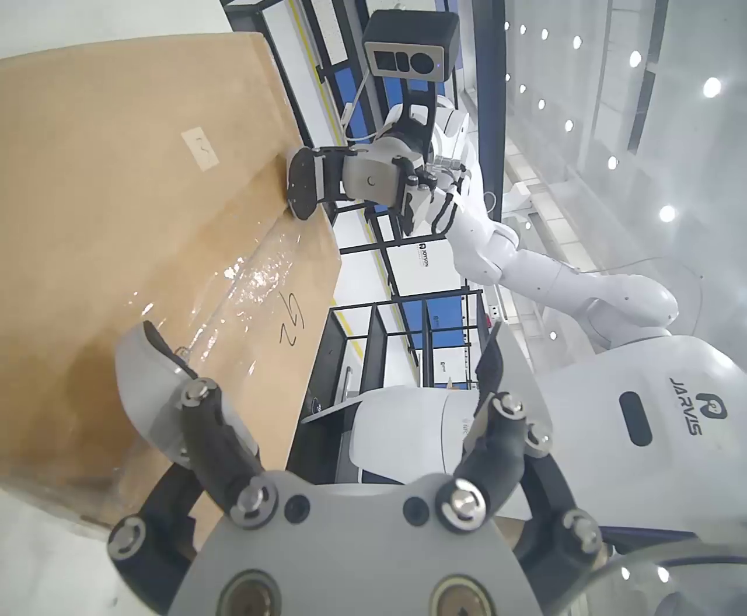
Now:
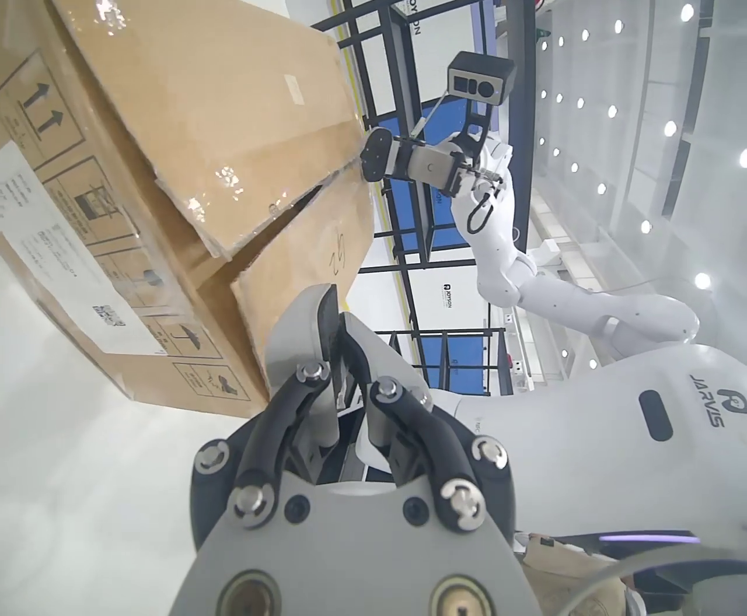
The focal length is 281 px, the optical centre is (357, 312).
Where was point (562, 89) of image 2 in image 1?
[525, 20]
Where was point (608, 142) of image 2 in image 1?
[574, 75]
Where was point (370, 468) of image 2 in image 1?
[364, 471]
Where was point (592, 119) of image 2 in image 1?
[557, 51]
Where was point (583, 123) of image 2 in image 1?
[548, 56]
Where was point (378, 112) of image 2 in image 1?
[332, 60]
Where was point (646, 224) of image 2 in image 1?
[612, 160]
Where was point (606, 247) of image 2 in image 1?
[575, 185]
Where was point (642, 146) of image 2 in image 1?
[608, 78]
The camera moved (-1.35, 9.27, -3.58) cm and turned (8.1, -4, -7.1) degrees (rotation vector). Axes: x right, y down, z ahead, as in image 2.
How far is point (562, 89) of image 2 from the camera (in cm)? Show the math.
In image 1: (525, 20)
Lens distortion: too large to triangulate
Estimated depth ≈ 423.9 cm
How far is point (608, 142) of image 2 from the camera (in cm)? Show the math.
In image 1: (574, 75)
Lens distortion: too large to triangulate
Estimated depth ≈ 383.0 cm
